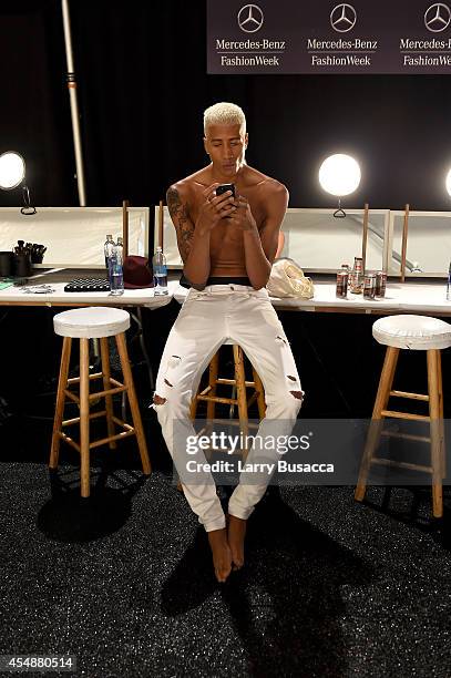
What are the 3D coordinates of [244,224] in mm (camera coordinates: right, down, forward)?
(77, -472, 2346)

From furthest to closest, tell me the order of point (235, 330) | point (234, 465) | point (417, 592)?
point (234, 465)
point (235, 330)
point (417, 592)

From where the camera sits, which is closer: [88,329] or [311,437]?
[88,329]

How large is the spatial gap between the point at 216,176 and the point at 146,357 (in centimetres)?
149

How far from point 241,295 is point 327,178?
50.7 inches

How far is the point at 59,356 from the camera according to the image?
4242mm

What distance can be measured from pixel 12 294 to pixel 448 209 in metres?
2.69

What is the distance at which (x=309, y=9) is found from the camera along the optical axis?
3.41 metres

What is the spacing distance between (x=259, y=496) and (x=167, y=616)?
0.53 m

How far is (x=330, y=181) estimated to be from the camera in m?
3.45

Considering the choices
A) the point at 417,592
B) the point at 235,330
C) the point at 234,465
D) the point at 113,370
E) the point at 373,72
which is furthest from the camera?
the point at 113,370

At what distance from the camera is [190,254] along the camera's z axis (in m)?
2.47

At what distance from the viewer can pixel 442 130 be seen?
3.53 m

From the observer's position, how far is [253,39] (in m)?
3.46

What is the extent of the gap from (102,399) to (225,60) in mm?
2293

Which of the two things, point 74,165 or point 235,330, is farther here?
point 74,165

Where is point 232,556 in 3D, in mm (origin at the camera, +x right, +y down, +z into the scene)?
(25, 825, 2162)

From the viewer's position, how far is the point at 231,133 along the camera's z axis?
231 centimetres

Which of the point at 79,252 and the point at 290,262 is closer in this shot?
the point at 290,262

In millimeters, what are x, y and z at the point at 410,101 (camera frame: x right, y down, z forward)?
(1141, -1466, 3518)

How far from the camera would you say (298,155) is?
3650 millimetres

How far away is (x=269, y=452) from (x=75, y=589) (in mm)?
854

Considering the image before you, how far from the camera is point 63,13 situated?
11.7 feet
